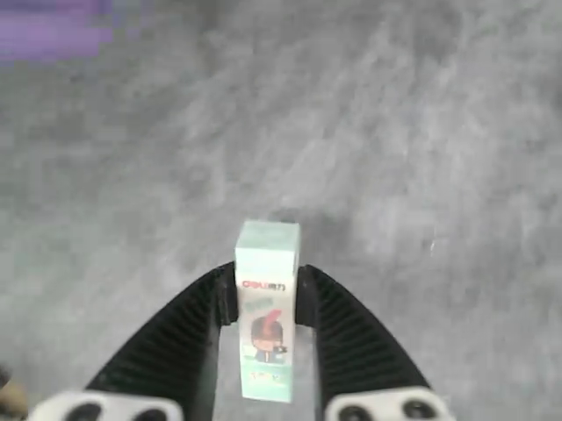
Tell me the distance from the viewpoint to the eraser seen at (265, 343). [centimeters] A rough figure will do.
Depth: 13 cm.
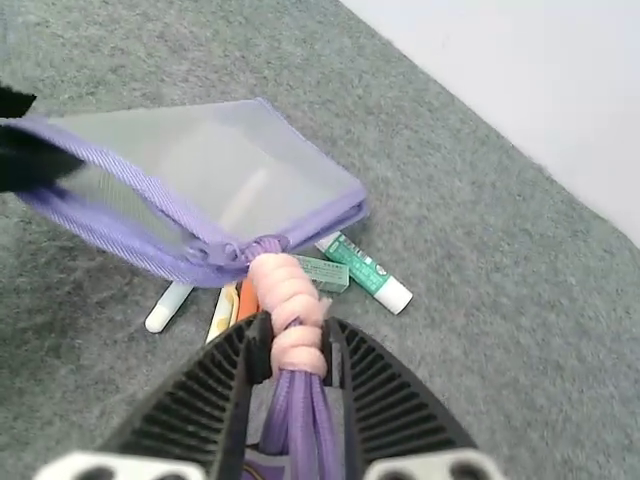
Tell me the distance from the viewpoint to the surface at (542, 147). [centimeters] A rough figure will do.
Depth: 47 cm.
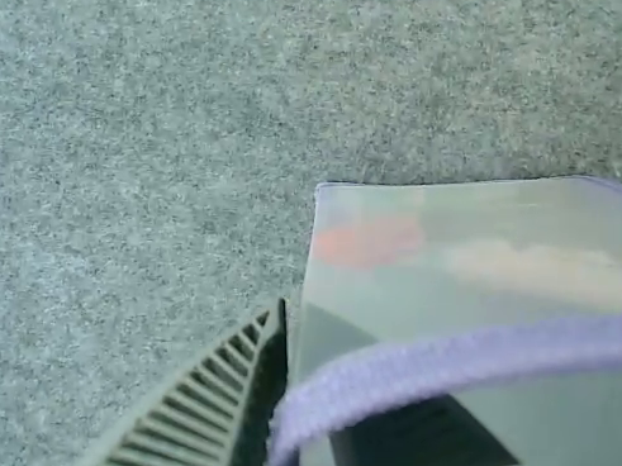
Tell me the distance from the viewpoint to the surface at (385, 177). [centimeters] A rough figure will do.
Depth: 27 cm.
